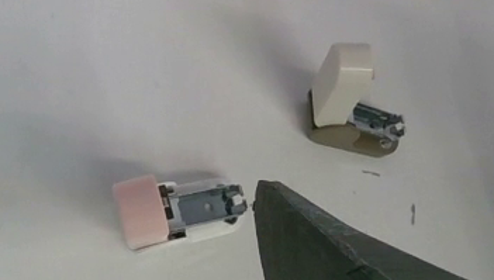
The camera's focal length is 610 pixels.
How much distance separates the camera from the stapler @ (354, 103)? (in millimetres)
About 310 mm
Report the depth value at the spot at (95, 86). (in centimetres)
About 28.5 cm
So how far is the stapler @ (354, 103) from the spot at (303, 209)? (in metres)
About 0.190 m
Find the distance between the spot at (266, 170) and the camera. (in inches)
About 12.9 in
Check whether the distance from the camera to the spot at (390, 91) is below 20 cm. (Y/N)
N
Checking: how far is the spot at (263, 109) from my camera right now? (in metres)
About 0.340 m
